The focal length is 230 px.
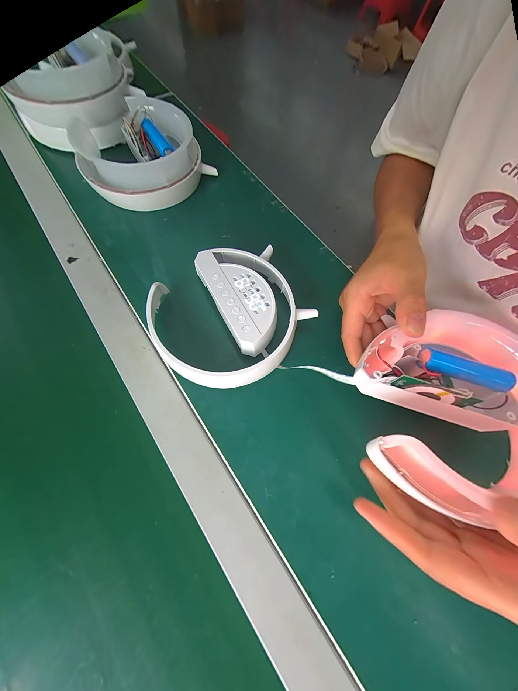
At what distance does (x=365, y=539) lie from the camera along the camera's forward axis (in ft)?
0.617

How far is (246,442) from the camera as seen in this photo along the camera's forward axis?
212mm

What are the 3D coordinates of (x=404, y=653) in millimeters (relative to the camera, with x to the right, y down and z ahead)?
(108, 227, 167)

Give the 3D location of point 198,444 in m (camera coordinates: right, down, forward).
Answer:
(-0.056, 0.091, 0.208)

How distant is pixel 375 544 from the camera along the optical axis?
7.35 inches

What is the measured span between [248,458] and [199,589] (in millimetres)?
101

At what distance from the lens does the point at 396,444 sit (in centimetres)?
14.9

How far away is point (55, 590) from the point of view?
0.175m

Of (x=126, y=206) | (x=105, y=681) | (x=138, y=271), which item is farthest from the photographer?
(x=126, y=206)

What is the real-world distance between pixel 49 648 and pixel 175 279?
321 mm

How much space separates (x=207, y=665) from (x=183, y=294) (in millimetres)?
311

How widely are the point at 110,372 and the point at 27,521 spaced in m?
0.135

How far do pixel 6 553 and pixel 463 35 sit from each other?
566mm

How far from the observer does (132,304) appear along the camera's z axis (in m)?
0.258

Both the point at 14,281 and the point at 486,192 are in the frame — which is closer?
the point at 486,192

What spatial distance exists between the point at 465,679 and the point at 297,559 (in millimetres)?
140

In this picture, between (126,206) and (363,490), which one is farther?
(126,206)

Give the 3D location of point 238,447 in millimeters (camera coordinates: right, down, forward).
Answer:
(-19, 94, 210)

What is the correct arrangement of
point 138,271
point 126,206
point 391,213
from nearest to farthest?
point 391,213, point 138,271, point 126,206

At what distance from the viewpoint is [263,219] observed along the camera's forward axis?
0.323 m

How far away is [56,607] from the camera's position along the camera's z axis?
0.172 m

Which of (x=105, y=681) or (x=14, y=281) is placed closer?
(x=105, y=681)

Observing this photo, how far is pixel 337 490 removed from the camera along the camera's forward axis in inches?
7.89
